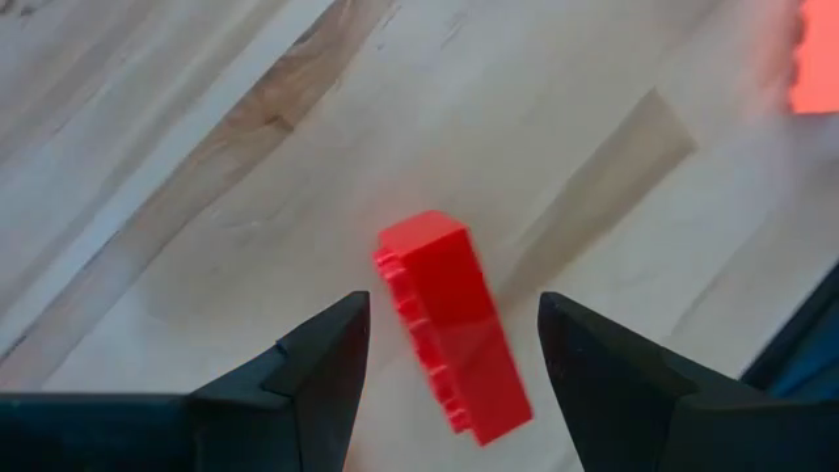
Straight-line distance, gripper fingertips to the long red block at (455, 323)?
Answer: The gap is 5 mm.
